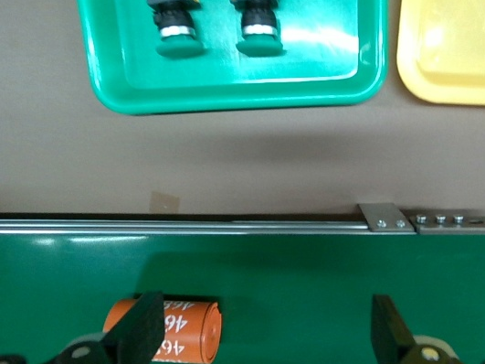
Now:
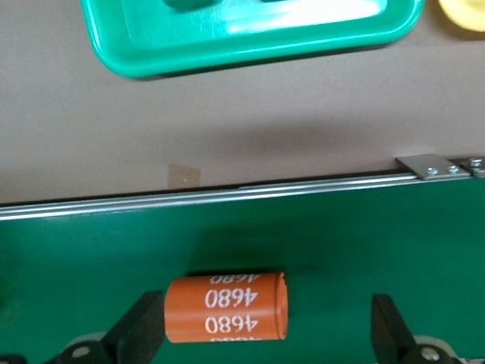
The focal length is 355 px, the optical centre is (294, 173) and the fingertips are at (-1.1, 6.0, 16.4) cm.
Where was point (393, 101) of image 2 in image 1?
[358, 153]
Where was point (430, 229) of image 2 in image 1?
[375, 275]
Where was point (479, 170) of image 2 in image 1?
[423, 227]
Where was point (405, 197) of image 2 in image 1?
[351, 245]
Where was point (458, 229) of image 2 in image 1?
[401, 277]
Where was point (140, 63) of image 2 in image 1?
[133, 102]
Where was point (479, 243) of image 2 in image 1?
[420, 292]
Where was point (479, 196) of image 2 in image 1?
[420, 250]
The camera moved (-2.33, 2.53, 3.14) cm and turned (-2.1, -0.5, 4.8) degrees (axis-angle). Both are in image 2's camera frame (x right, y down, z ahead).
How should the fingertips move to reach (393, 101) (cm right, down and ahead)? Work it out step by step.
Same point in image 1: (358, 153)
Lens distortion: small
With the camera's turn undone = (358, 153) rotated by (2.1, 0.5, -4.8) degrees = (359, 134)
Parallax in x = 359 - 393 = -34 px
Pixels from centre = 359 - 294 = 65 px
Depth = (focal length * move right - pixels from centre * move ahead) / parallax = (355 * (-2.33) - 65 * 3.14) / (-34) = (-827.15 - 204.1) / (-34) = -1031.25 / (-34) = 30.3 cm
Right of the camera = (x - centre x) * depth / focal length = (393 - 294) * 30.3 / 355 = 8.4 cm
Down from the camera = (y - centre y) * depth / focal length = (101 - 173) * 30.3 / 355 = -6.1 cm
Offset = (right, down, depth) - fingertips = (8.4, -6.1, 30.3) - (-1.1, 6.0, 16.4) = (9.5, -12.1, 13.9) cm
Between the fingers? no
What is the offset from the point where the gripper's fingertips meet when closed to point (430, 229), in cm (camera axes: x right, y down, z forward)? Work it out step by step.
Same point in image 1: (375, 275)
Lens distortion: small
With the camera's turn undone = (375, 275) rotated by (2.1, 0.5, -4.8) degrees = (385, 254)
Parallax in x = 385 - 430 = -45 px
Pixels from centre = 385 - 294 = 91 px
Depth = (focal length * move right - pixels from centre * move ahead) / parallax = (355 * (-2.33) - 91 * 3.14) / (-45) = (-827.15 - 285.74) / (-45) = -1112.89 / (-45) = 24.7 cm
Right of the camera = (x - centre x) * depth / focal length = (430 - 294) * 24.7 / 355 = 9.5 cm
Down from the camera = (y - centre y) * depth / focal length = (229 - 173) * 24.7 / 355 = 3.9 cm
Offset = (right, down, depth) - fingertips = (9.5, 3.9, 24.7) - (-1.1, 6.0, 16.4) = (10.6, -2.1, 8.3) cm
Between the fingers? no
